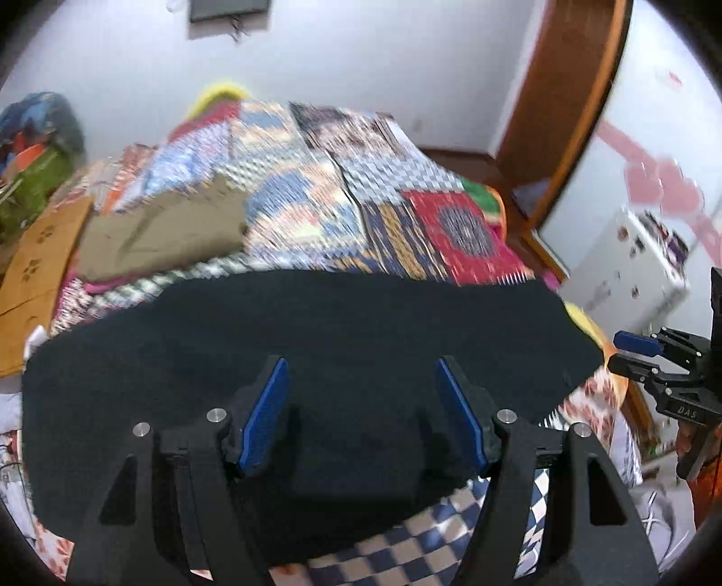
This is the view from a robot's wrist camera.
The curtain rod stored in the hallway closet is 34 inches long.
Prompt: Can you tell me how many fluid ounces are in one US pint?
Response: There are 16 US fluid ounces in one US pint.

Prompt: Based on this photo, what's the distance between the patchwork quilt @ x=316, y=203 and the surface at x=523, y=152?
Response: 2150 mm.

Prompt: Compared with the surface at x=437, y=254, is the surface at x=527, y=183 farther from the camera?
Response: Yes.

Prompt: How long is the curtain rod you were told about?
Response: The curtain rod is 34 inches long.

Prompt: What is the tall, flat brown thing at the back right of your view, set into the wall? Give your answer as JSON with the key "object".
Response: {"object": "door"}

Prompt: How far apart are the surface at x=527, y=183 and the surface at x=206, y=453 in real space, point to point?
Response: 2353 mm.

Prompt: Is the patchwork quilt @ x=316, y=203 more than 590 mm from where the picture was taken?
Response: No.

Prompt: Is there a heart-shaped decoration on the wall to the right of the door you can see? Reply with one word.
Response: Yes

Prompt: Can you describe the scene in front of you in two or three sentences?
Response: I'm looking at a bed in a room with pale walls, covered with a colourful patchwork of patterned fabrics and with a large dark cloth spread across the near part. A folded brownish cloth lies further back on the left, and there is a brown door at the back right. My gripper's blue-tipped fingers are in the foreground, and another gripper with blue tips is at the right edge.

